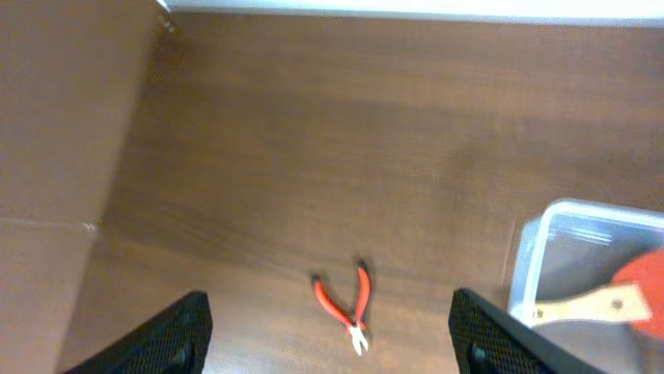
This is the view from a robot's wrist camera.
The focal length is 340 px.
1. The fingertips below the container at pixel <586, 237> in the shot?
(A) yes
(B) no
A
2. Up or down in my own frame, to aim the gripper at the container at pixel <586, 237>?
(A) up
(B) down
B
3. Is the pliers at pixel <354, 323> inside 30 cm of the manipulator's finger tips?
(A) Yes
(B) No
B
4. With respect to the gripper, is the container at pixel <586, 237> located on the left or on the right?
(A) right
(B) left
A
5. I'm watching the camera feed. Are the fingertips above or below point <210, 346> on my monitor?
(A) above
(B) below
A
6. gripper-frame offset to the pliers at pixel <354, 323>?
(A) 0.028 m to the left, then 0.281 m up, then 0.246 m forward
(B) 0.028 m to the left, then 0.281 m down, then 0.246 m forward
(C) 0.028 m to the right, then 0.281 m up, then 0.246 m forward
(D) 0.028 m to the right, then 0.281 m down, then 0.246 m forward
D
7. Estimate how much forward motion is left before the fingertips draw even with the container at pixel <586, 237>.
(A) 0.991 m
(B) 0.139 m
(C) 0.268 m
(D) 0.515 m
C
